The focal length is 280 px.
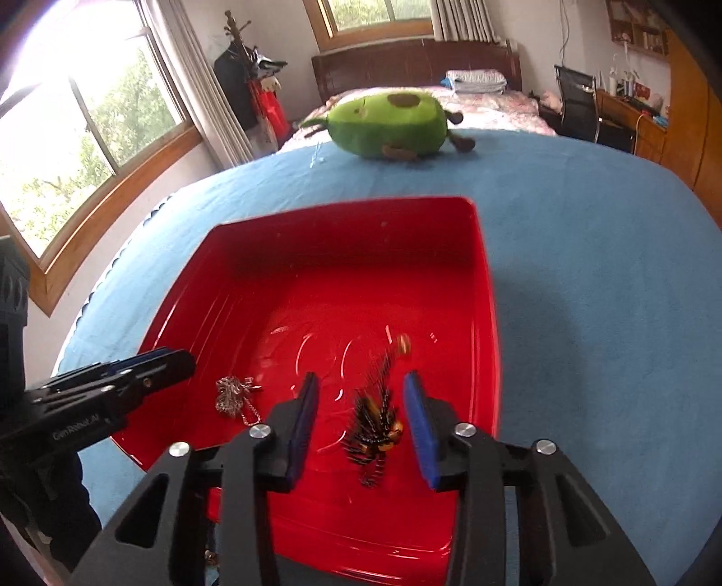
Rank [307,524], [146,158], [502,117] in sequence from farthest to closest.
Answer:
[502,117]
[146,158]
[307,524]

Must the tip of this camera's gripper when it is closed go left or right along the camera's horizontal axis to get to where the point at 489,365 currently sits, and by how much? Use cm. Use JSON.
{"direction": "right", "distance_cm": 6.3}

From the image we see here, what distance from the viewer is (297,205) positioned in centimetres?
35.5

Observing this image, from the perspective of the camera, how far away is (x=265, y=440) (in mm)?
72

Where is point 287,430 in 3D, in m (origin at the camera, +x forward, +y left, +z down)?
(0.081, 0.023, 0.039)

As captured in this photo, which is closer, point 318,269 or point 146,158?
point 318,269

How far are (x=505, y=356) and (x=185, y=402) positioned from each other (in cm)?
27.2

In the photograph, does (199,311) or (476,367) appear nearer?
(476,367)

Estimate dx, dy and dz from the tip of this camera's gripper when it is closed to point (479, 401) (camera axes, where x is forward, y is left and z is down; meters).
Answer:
(0.026, -0.073, 0.022)

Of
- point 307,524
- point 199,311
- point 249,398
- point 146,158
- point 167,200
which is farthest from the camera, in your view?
point 146,158

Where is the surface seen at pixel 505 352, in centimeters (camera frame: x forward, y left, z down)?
(17.5, -10.2, 3.2)

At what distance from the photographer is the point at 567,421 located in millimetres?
134

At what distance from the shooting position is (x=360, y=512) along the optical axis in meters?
0.136

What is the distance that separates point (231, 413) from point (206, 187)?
0.601 meters

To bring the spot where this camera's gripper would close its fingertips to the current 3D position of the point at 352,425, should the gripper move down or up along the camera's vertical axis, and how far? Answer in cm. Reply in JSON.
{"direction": "down", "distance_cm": 3.6}

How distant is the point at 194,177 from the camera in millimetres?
1428

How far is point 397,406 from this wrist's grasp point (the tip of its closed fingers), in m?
0.058

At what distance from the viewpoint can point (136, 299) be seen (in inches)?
13.58

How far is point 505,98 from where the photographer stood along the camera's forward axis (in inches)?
53.25

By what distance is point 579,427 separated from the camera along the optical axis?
12.8 cm

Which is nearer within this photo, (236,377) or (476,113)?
(236,377)

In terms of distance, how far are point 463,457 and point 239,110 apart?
2341mm

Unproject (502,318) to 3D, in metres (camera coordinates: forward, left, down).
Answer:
(0.191, -0.107, 0.008)

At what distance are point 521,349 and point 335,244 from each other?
6.98 inches

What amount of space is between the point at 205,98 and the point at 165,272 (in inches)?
66.84

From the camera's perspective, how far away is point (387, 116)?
0.318 metres

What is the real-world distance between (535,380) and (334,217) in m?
0.199
